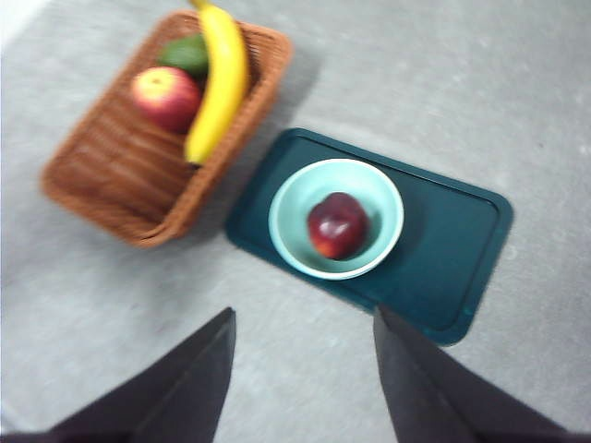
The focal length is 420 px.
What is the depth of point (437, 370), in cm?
8.4
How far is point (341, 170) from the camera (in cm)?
42.2
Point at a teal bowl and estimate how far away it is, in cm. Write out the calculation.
Pixel: (379, 197)
Edge pixels: (268, 219), (404, 219)
Apparent size = 404 − 268 = 136 px
Real size ≈ 12.5 cm
Depth = focal length × real size ÷ apparent size = 420 × 12.5 ÷ 136 = 38.6 cm
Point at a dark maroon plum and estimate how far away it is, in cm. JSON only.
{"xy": [337, 224], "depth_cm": 37.4}
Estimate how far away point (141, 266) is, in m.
0.466
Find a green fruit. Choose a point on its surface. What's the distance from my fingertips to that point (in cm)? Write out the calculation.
Where the fingertips would meet: at (306, 320), depth ≈ 12.3 cm
Green fruit: at (186, 54), depth ≈ 50.2 cm
Forward = object depth − fingertip depth = 50.2 − 12.3 = 37.9 cm
Right of the fingertips ≈ -14.1 cm
Down from the fingertips ≈ -22.9 cm
Total distance = √(forward² + right² + down²) = √(37.9² + (-14.1)² + (-22.9)²) = 46.5 cm
